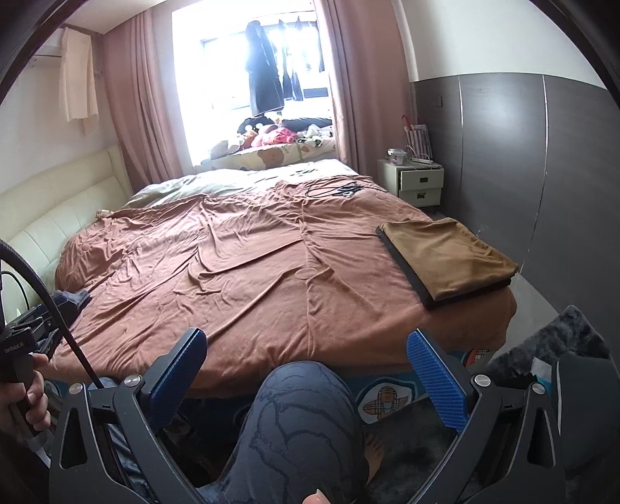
| farther from camera (the spot at pixel (x=127, y=335) vs the spot at pixel (x=244, y=380)) | the spot at pixel (x=127, y=335) |
| farther from camera (the spot at pixel (x=484, y=265) vs the spot at pixel (x=424, y=251)) | the spot at pixel (x=424, y=251) |
| distance camera to the spot at pixel (x=481, y=323) | 38 centimeters |
| the spot at pixel (x=495, y=299) depth value | 39 centimeters |
| d(the spot at pixel (x=424, y=251), the spot at pixel (x=481, y=323)) | 20 centimeters |
